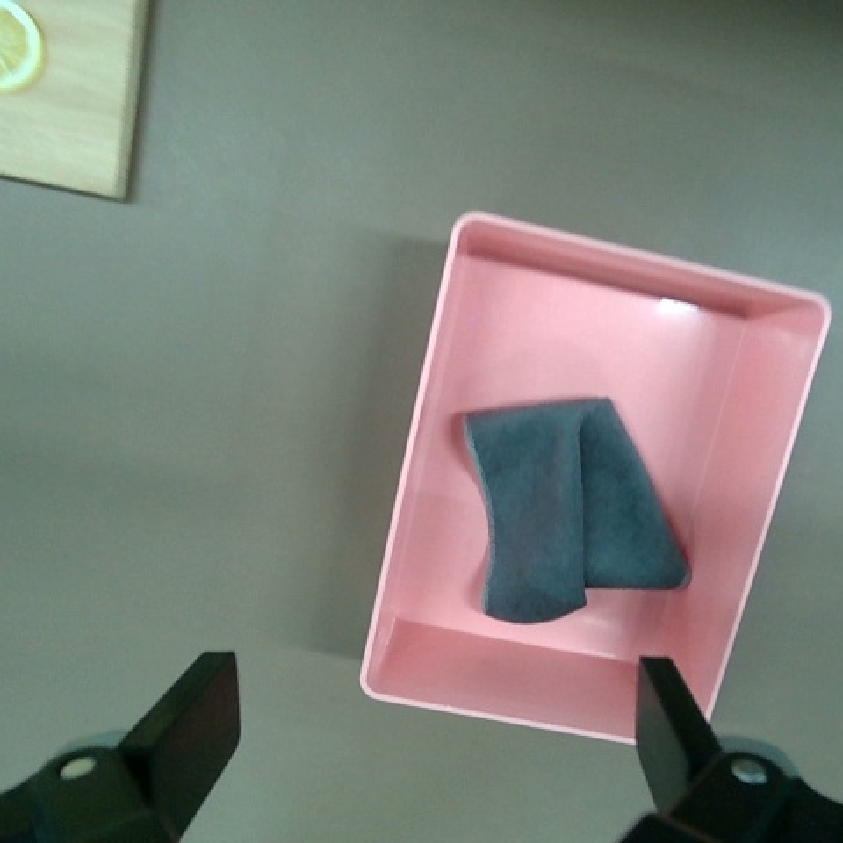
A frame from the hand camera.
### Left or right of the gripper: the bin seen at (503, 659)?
Right for the bin seen at (503, 659).

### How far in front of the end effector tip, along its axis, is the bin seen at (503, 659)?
Around 34.8 cm forward.

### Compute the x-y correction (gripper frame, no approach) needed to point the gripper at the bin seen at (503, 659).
Move 2.5 cm right and 16.5 cm down.

